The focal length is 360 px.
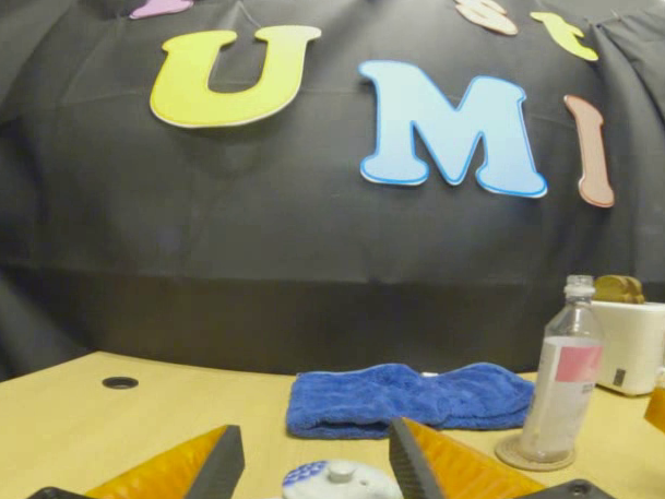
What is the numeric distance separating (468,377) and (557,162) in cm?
59.1

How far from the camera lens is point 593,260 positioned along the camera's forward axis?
2.196 ft

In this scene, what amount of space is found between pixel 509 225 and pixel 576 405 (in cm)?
47.5

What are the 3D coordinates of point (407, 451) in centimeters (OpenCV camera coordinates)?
(2.9, 8.4, 10.7)

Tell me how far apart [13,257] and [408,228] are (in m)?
0.838

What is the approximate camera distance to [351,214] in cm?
62.2

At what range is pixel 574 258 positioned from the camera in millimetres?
662

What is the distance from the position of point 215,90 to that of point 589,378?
81.2 cm

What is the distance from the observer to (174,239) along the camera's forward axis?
22.84 inches

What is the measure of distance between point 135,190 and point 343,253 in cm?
41.4

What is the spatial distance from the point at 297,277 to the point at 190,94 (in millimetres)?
484

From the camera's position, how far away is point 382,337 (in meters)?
0.610

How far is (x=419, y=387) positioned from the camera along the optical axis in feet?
1.461

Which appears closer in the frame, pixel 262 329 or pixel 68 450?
pixel 68 450

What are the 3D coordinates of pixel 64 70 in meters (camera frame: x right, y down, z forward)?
(-0.670, -0.554, 0.585)

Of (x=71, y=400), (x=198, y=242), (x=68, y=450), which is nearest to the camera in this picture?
(x=68, y=450)

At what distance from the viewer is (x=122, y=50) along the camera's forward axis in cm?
62.3

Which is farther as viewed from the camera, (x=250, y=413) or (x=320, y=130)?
(x=320, y=130)

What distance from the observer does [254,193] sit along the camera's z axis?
606mm

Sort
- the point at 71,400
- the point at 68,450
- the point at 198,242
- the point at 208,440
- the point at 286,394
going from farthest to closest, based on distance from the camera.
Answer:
1. the point at 198,242
2. the point at 286,394
3. the point at 71,400
4. the point at 68,450
5. the point at 208,440

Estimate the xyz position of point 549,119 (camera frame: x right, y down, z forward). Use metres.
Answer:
(0.541, -0.377, 0.692)

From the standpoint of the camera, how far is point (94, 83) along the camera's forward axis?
59.5 centimetres
